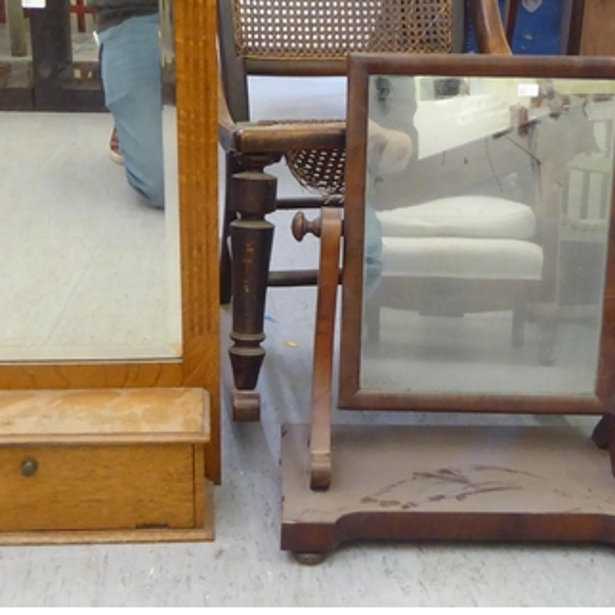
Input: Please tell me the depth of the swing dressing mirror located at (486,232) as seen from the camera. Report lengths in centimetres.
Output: The depth is 177.5 cm.
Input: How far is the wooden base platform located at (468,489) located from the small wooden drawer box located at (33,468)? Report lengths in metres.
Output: It comes to 0.514 m.
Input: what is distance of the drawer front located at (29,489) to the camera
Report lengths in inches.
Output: Maybe 67.2 in.
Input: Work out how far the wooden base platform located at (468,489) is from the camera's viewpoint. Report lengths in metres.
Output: Somewhere near 1.731 m.
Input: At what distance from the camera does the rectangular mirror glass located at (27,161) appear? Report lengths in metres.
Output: That's 1.737 m.
